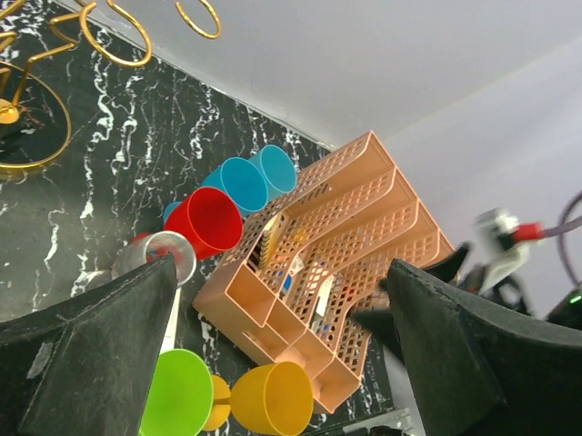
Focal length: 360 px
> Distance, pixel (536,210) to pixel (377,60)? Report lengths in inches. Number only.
19.2
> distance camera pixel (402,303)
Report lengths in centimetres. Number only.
12.8
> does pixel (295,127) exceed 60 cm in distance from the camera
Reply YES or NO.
YES
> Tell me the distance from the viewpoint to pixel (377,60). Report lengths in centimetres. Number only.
82.8
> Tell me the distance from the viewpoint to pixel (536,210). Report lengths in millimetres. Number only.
772
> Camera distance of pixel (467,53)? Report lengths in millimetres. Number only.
825
